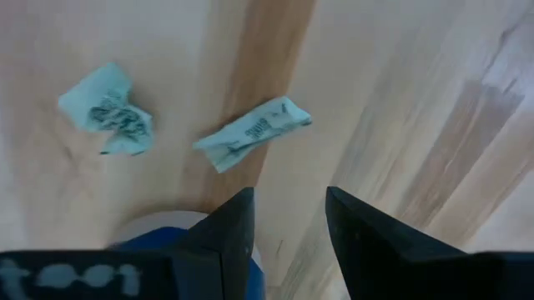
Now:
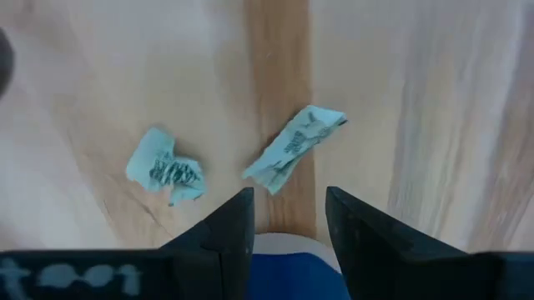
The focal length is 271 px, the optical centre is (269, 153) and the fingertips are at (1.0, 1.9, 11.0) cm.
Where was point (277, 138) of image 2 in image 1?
[241, 118]
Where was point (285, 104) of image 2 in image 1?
[260, 90]
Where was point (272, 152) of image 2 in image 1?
[232, 130]
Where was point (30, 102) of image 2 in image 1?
out of view
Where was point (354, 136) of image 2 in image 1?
[310, 138]
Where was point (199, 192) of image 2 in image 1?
[141, 149]
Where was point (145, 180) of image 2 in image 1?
[82, 115]
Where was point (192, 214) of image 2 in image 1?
[124, 171]
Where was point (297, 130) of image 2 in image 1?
[262, 117]
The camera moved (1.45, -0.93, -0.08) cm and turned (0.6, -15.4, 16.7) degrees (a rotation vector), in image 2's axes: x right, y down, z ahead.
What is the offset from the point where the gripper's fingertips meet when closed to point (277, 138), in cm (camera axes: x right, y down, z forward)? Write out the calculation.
Match in image 1: (241, 118)
Lens distortion: small
Without the rotation = (241, 118) rotated by (-0.6, 15.4, -16.7) degrees = (305, 120)
Parallax in x = 305 − 277 = 28 px
Pixels from centre = 305 − 269 = 36 px
Depth = (focal length × move right − pixels from centre × move ahead) / parallax = (271 × 1.45 − 36 × (-0.08)) / 28 = (392.95 − (-2.88)) / 28 = 395.83 / 28 = 14.1 cm
Right of the camera = (x − centre x) × depth / focal length = (277 − 269) × 14.1 / 271 = 0.4 cm
Down from the camera = (y − centre y) × depth / focal length = (138 − 153) × 14.1 / 271 = -0.8 cm
Offset = (right, down, depth) − fingertips = (0.4, -0.8, 14.1) − (1.0, 1.9, 11.0) = (-0.6, -2.7, 3.1) cm
Between the fingers? no
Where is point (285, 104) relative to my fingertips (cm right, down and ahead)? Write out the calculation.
Match in image 1: (260, 90)
Lens distortion: small
Without the rotation = (260, 90) rotated by (-0.6, 15.4, -16.7) degrees = (315, 86)
Parallax in x = 315 − 285 = 30 px
Pixels from centre = 315 − 269 = 46 px
Depth = (focal length × move right − pixels from centre × move ahead) / parallax = (271 × 1.45 − 46 × (-0.08)) / 30 = (392.95 − (-3.68)) / 30 = 396.63 / 30 = 13.2 cm
Right of the camera = (x − centre x) × depth / focal length = (285 − 269) × 13.2 / 271 = 0.8 cm
Down from the camera = (y − centre y) × depth / focal length = (104 − 153) × 13.2 / 271 = -2.4 cm
Offset = (right, down, depth) − fingertips = (0.8, -2.4, 13.2) − (1.0, 1.9, 11.0) = (-0.2, -4.3, 2.2) cm
Between the fingers? no
